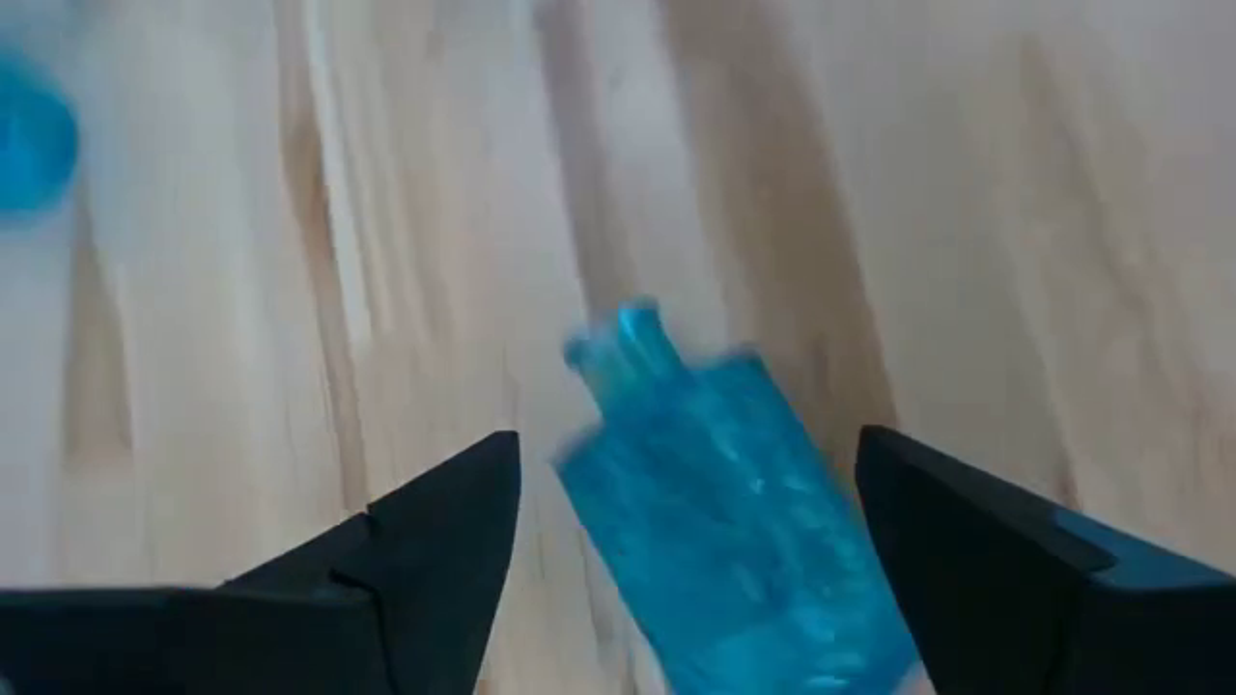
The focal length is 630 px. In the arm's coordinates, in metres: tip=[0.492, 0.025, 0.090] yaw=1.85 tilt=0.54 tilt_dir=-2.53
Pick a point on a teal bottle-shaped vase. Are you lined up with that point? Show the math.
Teal bottle-shaped vase: pixel (725, 502)
Where the gripper would land: (712, 450)
Error right in the picture ≈ 0.002 m
Error up in the picture ≈ -0.013 m
Picture right, in the arm's axes = (cos(yaw), sin(yaw)) = (cos(1.85), sin(1.85)) = (-0.276, 0.961)
Picture up, in the arm's axes = (-sin(yaw), cos(yaw)) = (-0.961, -0.276)
Move = error right · picture right + error up · picture up = 0.002 · (-0.276, 0.961) + (-0.013) · (-0.961, -0.276) = (0.012, 0.006) m
Target = tip + move = (0.492, 0.025) + (0.012, 0.006) = (0.504, 0.031) m
Distance to move = √(0.012² + 0.006²) = 0.013 m
Lined up (within 0.02 m)? 0.013 < 0.02, so yes
